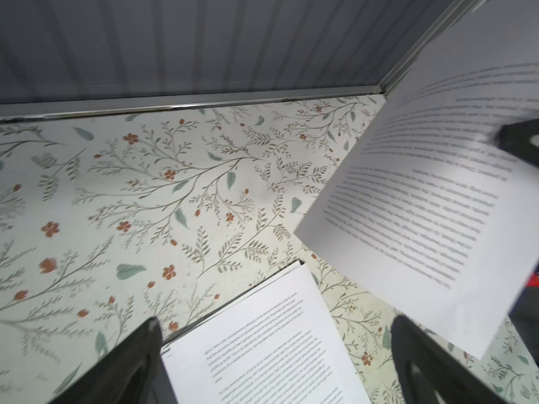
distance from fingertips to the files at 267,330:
25.6 centimetres
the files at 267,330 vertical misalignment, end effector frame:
down 20.9 centimetres
